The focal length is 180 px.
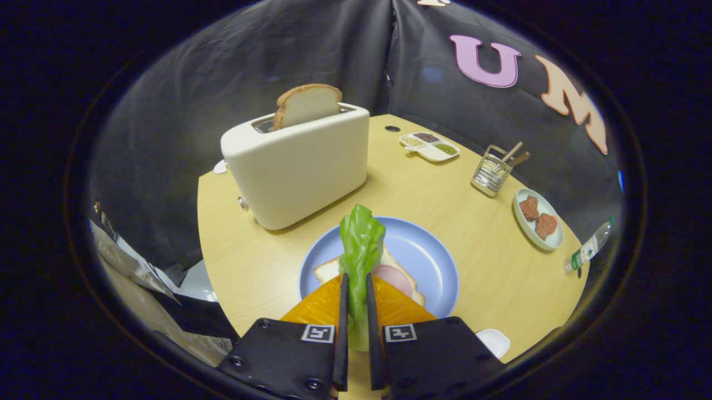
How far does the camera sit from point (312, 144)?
7.99 inches

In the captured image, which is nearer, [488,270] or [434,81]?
[488,270]

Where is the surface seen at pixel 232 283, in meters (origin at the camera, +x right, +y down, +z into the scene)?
(-0.199, 0.134, 0.205)

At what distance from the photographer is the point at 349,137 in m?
0.24

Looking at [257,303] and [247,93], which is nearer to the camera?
[257,303]

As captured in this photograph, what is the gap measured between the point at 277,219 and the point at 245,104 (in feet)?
1.90

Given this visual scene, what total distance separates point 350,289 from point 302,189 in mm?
175

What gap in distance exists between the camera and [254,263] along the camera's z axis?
0.769 feet

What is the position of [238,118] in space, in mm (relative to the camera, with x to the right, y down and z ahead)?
(-455, -377, 483)

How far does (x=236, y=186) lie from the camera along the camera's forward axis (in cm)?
34.8

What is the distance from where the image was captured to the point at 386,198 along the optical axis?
0.34 meters

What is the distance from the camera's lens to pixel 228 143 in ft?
0.53

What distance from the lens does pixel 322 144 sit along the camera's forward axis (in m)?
0.21

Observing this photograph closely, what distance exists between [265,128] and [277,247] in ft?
0.67

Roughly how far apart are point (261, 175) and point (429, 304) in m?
0.28

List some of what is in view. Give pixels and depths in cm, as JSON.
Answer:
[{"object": "pink ham slice", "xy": [392, 278], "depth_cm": 20.6}, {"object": "blue plate", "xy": [428, 261], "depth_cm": 23.7}, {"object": "toaster", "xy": [300, 166], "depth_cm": 21.5}, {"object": "leafy greens", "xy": [361, 245], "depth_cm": 14.2}]

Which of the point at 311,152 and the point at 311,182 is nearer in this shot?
the point at 311,152

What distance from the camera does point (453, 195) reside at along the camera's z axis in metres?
0.36
